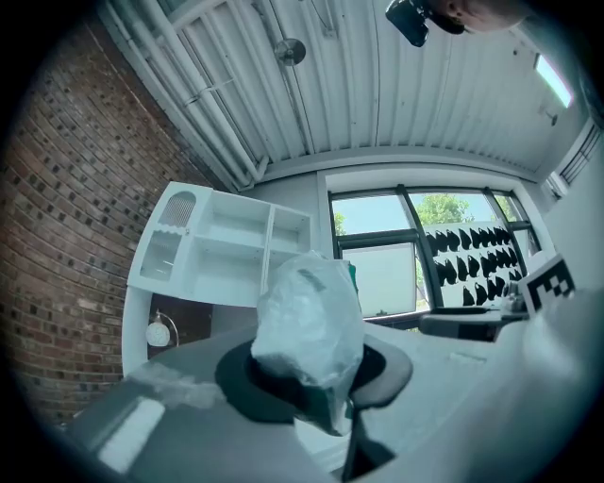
What distance separates point (319, 236) from the camera? A rough figure will do. About 46 inches.
What depth does the camera see point (239, 154) at? A rough figure will do. Close to 43 inches.
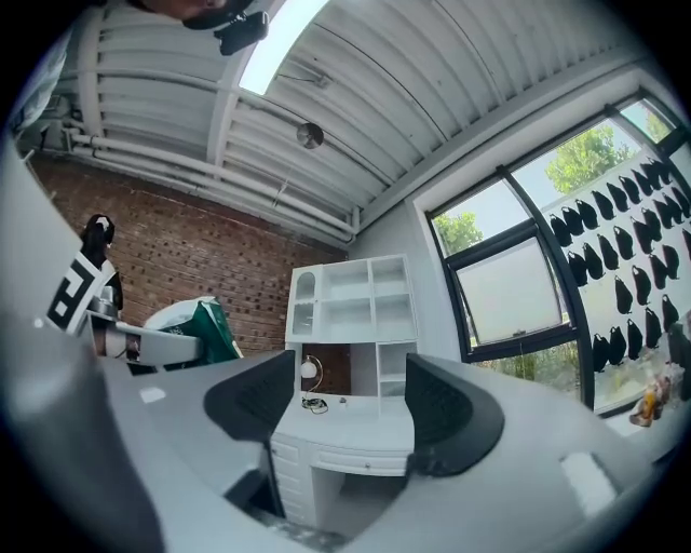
What distance separates the pack at (205, 326) from the camera? A rough figure will do. About 6 inches.
What depth does the camera see point (296, 284) at? A rough figure will do. Close to 53 inches.
